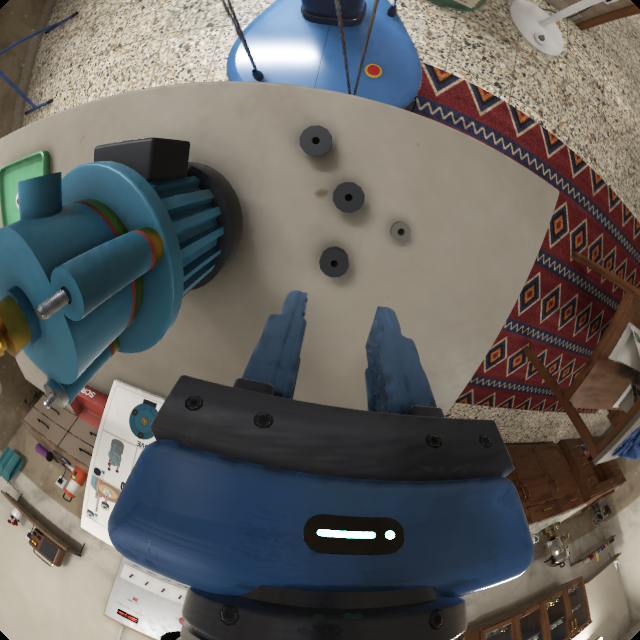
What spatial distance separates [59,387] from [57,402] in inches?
0.55

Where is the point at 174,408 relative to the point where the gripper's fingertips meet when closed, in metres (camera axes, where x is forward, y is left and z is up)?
(-0.098, 0.045, -0.021)

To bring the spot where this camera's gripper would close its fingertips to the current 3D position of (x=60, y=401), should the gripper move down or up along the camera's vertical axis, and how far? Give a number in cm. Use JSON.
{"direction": "down", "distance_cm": 4.8}

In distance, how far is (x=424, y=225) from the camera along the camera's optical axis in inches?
9.15

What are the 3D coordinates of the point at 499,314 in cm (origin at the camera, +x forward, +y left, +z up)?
(27.3, -21.5, 0.7)

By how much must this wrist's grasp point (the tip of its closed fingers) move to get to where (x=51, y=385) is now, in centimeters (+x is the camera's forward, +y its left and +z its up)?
(-5.6, 16.7, -3.8)

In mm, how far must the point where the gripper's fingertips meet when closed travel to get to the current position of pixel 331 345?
159

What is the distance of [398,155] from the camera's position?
0.20 metres

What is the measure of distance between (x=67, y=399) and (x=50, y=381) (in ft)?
0.05

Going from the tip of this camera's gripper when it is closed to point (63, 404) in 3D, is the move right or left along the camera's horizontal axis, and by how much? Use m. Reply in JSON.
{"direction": "left", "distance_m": 0.163}

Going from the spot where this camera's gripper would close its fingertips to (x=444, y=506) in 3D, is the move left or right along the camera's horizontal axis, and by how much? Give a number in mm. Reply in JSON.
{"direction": "right", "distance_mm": 16}

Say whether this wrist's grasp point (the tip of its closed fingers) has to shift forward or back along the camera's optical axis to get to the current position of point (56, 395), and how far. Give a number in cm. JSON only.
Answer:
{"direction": "back", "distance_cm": 5.5}

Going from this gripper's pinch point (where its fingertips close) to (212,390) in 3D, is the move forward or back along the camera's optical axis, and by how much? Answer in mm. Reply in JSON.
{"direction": "back", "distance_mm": 90}

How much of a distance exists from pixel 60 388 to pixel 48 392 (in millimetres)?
14

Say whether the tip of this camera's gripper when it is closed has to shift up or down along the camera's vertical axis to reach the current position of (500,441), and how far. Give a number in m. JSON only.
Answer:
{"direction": "down", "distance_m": 0.035}

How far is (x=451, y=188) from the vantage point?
211 mm

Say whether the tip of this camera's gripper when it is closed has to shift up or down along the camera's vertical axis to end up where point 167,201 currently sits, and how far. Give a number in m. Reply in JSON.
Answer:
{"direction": "up", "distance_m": 0.074}

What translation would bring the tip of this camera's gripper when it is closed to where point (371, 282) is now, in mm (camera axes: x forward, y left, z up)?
(114, -42, 38)

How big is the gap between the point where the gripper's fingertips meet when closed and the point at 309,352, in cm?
16.9

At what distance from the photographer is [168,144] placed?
131 millimetres
